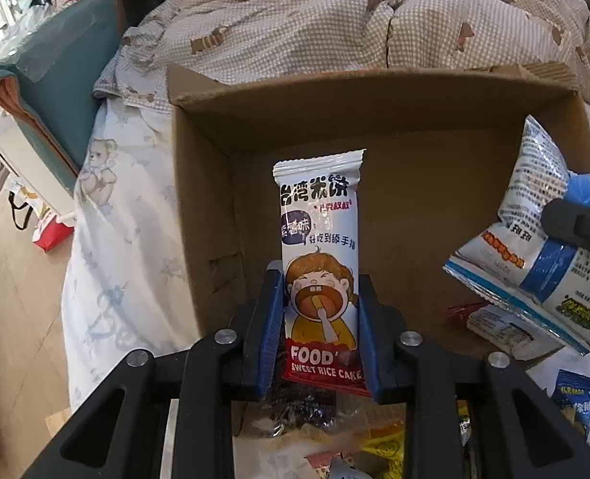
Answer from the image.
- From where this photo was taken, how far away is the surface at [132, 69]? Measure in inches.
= 18
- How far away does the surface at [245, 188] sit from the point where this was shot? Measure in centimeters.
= 23
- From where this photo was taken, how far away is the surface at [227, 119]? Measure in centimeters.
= 16
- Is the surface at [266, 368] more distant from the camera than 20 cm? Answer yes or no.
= no
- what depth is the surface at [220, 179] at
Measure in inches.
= 8
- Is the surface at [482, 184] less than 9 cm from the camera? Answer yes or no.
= no
